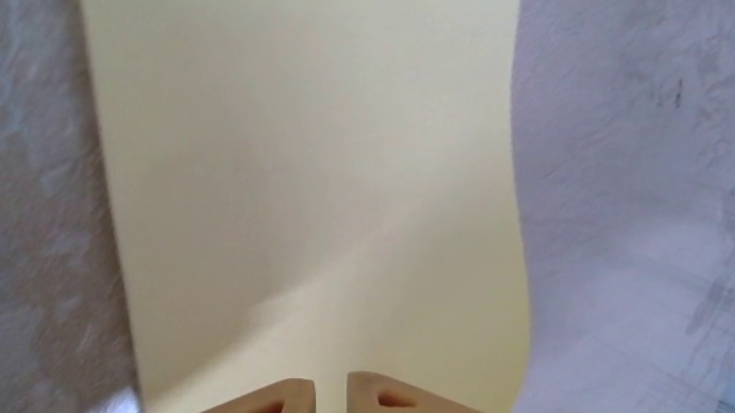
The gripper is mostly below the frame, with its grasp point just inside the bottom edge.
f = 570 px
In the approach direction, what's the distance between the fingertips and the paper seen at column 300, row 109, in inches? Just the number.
1.0
